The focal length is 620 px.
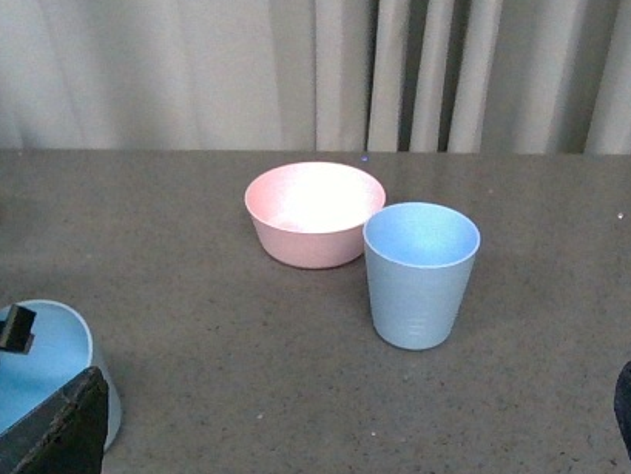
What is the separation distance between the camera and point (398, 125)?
70.8 centimetres

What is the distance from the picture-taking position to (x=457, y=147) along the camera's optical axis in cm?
71.6

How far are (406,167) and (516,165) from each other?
0.410 ft

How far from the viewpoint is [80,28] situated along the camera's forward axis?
2.156ft

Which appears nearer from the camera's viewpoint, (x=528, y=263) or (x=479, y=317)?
(x=479, y=317)

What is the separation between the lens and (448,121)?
71.0cm

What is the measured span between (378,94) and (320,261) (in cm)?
24.6

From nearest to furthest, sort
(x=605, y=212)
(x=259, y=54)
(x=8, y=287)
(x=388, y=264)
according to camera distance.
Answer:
(x=388, y=264) < (x=8, y=287) < (x=605, y=212) < (x=259, y=54)

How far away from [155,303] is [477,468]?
0.272 meters

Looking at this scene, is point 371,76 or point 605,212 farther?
point 371,76

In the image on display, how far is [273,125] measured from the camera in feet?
2.343

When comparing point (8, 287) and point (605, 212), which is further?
point (605, 212)

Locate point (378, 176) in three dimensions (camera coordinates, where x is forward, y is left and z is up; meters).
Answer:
(0.677, -0.069, 0.066)

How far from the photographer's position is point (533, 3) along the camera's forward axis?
24.86 inches

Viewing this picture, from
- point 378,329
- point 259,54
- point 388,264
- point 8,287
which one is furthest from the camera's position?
point 259,54

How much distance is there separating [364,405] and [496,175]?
37.4 cm

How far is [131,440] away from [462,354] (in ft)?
0.752

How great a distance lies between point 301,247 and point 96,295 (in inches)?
6.76

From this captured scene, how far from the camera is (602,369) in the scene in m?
0.422

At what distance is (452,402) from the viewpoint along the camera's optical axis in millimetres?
398

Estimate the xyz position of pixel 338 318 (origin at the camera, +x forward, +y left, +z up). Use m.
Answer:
(0.471, -0.018, -0.063)

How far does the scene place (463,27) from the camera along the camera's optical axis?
2.104ft

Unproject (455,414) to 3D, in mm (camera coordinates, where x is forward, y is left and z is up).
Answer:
(389, -89, -113)
